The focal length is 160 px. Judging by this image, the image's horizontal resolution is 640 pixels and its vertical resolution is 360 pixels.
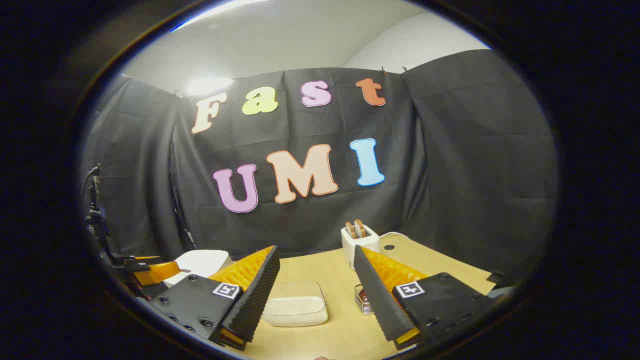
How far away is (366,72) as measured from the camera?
93.5cm

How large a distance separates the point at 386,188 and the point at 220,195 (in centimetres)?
99.0

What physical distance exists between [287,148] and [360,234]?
62.4 centimetres

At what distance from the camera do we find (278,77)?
833 millimetres

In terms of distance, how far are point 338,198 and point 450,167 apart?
767 millimetres

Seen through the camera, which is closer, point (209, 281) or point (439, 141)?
point (209, 281)

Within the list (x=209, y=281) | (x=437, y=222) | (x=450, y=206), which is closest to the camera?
(x=209, y=281)

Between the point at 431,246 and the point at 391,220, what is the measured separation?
1.540 ft

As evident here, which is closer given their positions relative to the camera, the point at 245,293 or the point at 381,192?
the point at 245,293

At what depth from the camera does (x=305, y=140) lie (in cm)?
87.6

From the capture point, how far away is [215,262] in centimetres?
45.9

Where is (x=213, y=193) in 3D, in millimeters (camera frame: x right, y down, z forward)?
(-625, 57, 797)

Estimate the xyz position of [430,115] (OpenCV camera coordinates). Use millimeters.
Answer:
(784, -549, 821)

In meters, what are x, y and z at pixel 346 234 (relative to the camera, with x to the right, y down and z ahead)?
(0.120, 0.248, 0.669)

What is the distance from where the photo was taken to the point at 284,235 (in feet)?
2.868

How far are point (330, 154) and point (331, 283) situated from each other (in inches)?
29.08

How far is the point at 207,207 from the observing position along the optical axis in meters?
0.787

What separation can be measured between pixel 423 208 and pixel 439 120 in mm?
700

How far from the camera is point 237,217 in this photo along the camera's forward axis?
83.2 cm

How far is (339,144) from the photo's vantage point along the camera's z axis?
0.904m

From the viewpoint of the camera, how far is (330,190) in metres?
0.896

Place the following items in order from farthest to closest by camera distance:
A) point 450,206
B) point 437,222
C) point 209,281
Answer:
point 437,222 → point 450,206 → point 209,281

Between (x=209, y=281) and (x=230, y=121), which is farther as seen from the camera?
(x=230, y=121)
